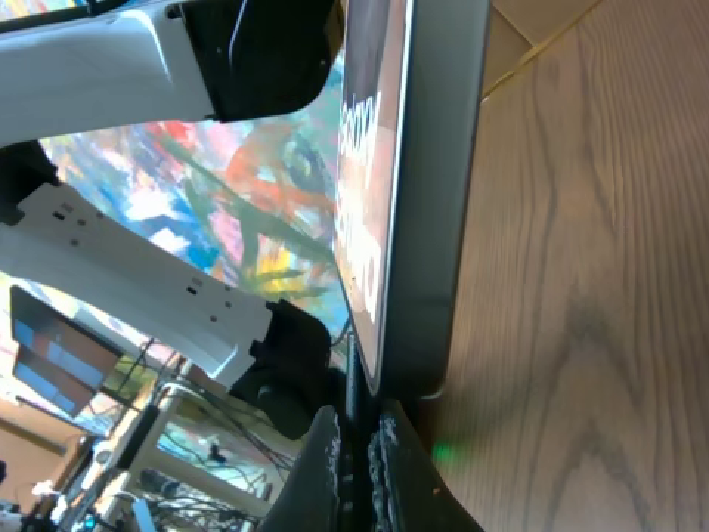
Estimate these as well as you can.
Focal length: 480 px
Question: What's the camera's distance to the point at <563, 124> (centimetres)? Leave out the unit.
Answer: 52.2

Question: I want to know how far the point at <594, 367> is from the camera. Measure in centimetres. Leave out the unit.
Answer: 32.0

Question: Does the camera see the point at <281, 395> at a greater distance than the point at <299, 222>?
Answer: No.

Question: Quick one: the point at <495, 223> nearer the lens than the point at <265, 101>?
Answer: No.

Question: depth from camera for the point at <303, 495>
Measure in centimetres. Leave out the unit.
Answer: 6.5

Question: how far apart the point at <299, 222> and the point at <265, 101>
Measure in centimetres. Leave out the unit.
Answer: 89.9

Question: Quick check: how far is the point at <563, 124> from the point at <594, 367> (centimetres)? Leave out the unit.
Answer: 30.6

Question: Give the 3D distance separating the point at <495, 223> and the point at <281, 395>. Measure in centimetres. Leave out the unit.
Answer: 29.6

